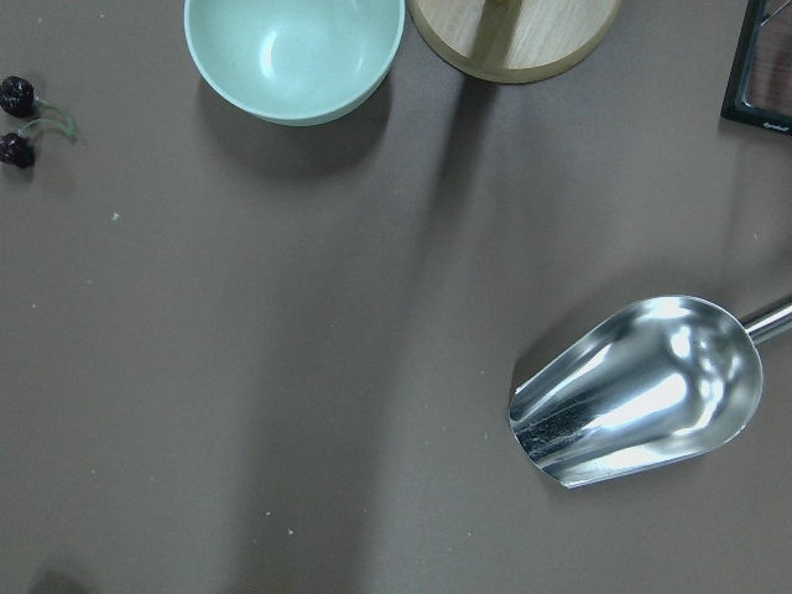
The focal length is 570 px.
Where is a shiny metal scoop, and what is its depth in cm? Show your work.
Position in the image: (639, 390)
Edge pixels: (510, 422), (758, 353)
Size in pixels = √((758 − 510)² + (422 − 353)²) = 257 px
Actual size ≈ 15.1 cm
Distance = focal length × actual size ÷ size in pixels = 570 × 15.1 ÷ 257 = 33.5 cm
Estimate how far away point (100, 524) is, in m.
0.385
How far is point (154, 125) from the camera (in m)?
0.402
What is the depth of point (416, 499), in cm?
37.8
